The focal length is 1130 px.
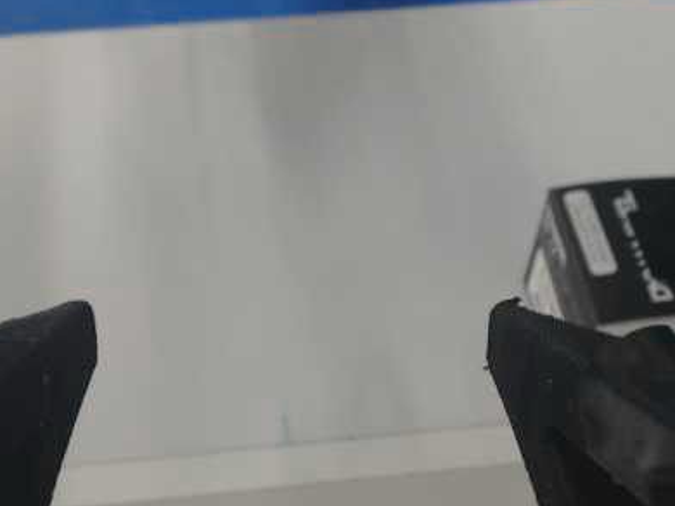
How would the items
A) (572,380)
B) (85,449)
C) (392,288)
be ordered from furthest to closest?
(392,288) → (85,449) → (572,380)

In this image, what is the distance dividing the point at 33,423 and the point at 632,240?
0.28m

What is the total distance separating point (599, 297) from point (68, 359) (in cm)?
24.6

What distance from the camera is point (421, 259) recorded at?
43.3cm

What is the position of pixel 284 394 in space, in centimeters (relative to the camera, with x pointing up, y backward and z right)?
(-4.9, -39.3, -1.8)

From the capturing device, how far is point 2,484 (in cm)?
12.6

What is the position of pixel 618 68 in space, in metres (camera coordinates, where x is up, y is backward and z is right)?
(0.081, -0.505, 0.123)

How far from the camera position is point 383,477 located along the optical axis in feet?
1.23

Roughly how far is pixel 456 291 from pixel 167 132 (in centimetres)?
14.0

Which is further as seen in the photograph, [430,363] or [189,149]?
[189,149]

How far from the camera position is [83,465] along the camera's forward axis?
37.4cm

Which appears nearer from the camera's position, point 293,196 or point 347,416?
point 347,416

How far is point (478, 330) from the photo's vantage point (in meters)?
0.41

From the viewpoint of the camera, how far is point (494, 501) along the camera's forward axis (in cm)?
40.4

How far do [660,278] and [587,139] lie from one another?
0.13m

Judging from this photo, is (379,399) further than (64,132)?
No

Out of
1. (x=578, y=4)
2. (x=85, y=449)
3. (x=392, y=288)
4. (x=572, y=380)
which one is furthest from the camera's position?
(x=578, y=4)

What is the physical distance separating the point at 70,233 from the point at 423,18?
19.4 cm

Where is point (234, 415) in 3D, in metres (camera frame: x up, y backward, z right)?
(-0.056, -0.387, -0.036)

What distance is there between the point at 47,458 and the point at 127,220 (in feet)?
1.02

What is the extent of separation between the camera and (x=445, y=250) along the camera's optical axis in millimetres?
436

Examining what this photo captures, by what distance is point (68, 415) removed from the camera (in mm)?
141

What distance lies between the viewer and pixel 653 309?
354mm
